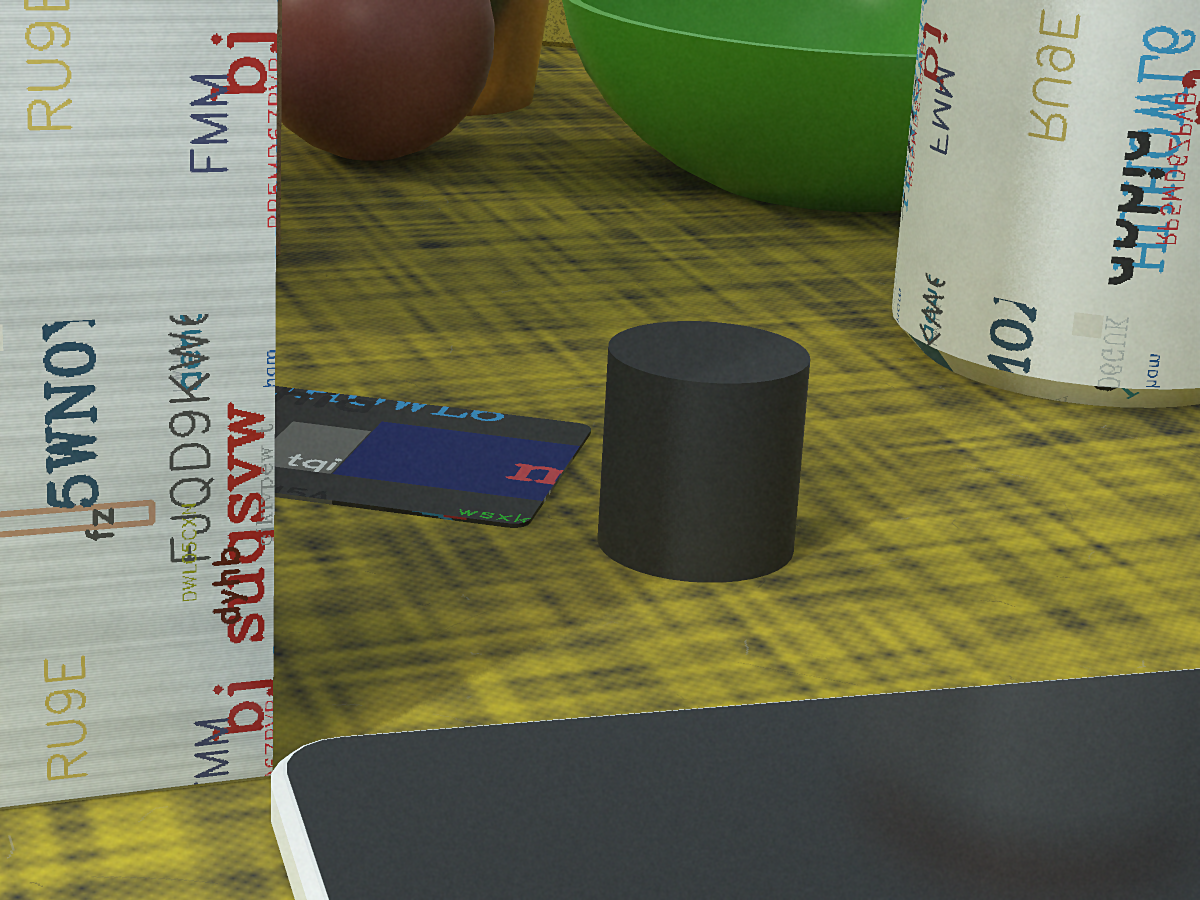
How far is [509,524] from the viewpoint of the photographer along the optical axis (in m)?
0.405

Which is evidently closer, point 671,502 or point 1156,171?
point 671,502

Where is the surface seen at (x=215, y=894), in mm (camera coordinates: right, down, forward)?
(-47, 54, 290)

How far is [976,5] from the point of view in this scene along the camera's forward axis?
469mm

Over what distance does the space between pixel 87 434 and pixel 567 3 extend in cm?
35.2

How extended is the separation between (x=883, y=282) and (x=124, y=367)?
29.9 centimetres

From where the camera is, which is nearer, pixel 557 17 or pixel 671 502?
pixel 671 502

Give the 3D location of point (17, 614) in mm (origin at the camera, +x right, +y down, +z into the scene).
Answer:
(-72, 20, 297)

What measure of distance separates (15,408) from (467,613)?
102 millimetres

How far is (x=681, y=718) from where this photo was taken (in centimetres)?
32.3

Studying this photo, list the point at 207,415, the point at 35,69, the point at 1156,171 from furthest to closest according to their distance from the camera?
the point at 1156,171, the point at 207,415, the point at 35,69

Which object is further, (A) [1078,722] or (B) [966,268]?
(B) [966,268]

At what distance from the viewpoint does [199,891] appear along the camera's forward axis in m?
0.290

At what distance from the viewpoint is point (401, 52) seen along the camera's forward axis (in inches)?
24.05

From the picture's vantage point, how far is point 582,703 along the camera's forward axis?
34.4 cm

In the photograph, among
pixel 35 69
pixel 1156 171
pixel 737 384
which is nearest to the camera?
pixel 35 69

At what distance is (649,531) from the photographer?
1.270ft

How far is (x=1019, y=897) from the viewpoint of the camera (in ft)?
0.928

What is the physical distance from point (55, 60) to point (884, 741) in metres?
0.138

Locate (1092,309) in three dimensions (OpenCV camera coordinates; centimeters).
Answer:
(9.7, -2.8, 47.1)

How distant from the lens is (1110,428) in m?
0.471

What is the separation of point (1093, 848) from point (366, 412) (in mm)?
199

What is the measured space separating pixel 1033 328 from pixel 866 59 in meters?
0.116
